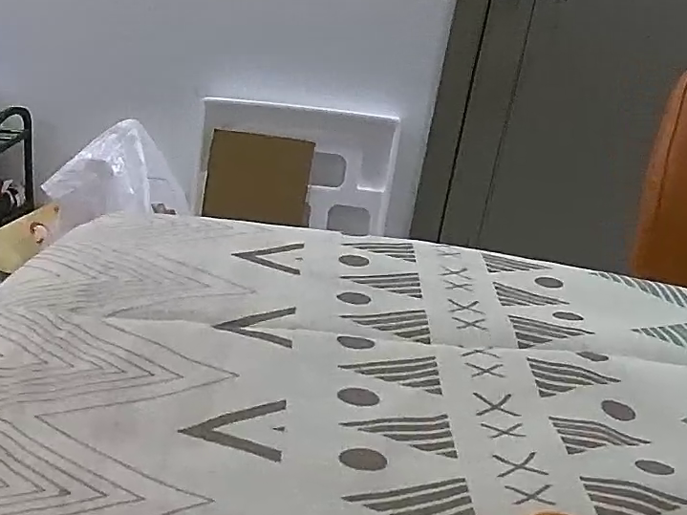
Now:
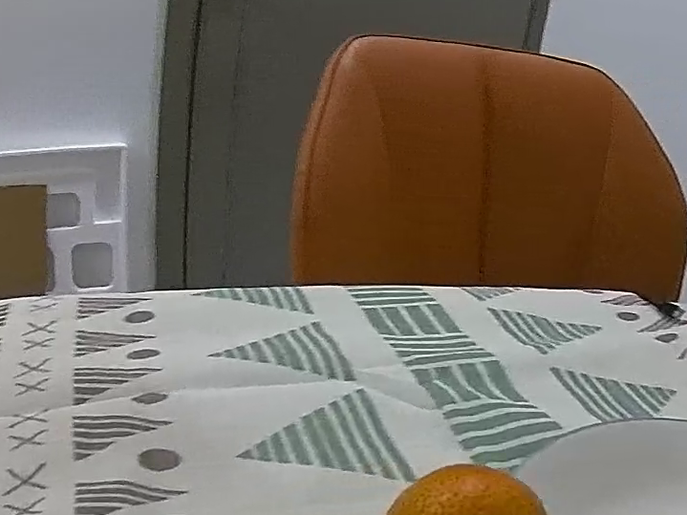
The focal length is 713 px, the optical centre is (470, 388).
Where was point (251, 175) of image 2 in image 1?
[518, 171]
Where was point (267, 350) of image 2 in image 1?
[677, 335]
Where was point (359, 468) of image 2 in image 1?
out of view
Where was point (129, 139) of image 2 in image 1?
[404, 116]
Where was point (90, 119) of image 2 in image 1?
[367, 88]
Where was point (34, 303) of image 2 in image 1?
[435, 248]
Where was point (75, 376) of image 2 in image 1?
[511, 323]
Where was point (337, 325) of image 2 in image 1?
out of view
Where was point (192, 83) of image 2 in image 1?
[473, 72]
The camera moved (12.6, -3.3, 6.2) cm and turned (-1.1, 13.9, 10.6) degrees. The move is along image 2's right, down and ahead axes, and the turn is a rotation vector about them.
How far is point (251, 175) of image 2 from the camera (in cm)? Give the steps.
In image 1: (518, 171)
Lens distortion: too large to triangulate
Estimated depth ≈ 154.8 cm
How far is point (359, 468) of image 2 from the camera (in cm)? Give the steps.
In image 1: out of view, so can't triangulate
Estimated depth ≈ 31.5 cm
